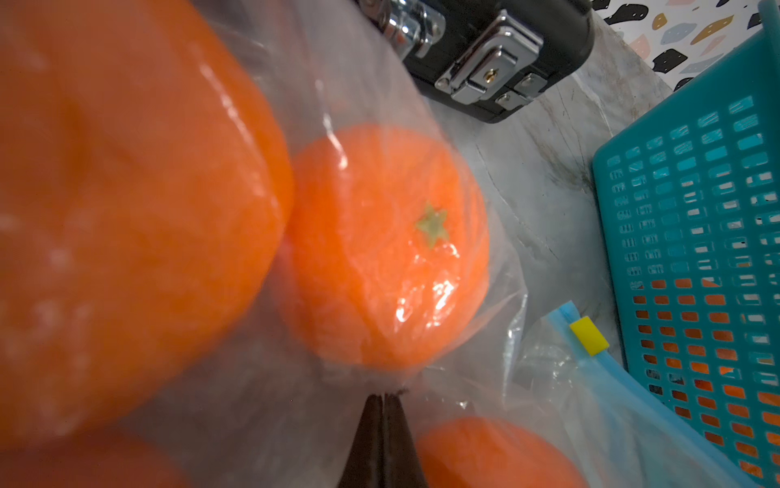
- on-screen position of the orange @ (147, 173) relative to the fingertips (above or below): above
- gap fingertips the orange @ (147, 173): 90 millimeters
